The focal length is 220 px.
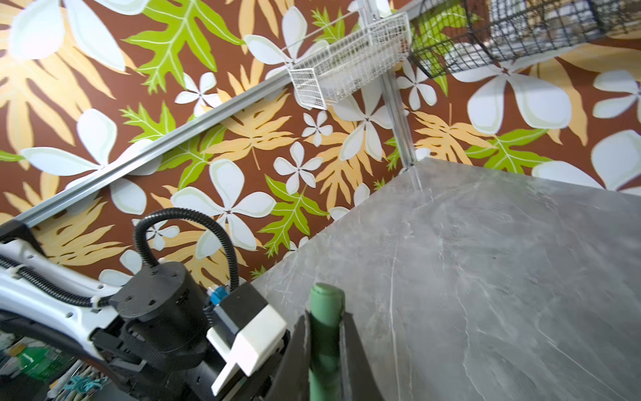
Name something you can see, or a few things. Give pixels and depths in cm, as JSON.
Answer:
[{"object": "cap", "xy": [326, 312], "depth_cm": 8.5}]

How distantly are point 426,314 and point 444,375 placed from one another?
0.081 meters

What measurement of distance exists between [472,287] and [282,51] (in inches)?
25.08

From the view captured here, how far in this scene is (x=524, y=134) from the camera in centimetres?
46.6

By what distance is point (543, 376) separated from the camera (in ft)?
0.844

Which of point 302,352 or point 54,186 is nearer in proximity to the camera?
point 302,352

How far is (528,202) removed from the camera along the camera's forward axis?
1.459ft

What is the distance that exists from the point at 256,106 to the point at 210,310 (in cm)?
52.2

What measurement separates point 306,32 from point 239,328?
0.659 m

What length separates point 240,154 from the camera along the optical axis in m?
0.608

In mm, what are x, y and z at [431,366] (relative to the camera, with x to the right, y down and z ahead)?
(155, 216, 312)

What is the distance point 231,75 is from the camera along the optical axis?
1.805ft

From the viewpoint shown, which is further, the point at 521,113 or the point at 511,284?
the point at 521,113

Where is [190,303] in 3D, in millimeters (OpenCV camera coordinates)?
(-122, 91, 211)

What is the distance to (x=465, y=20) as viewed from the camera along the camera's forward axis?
0.439 m

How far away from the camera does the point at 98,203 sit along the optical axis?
1.691 ft

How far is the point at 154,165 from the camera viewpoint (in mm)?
537

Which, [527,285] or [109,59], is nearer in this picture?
[527,285]
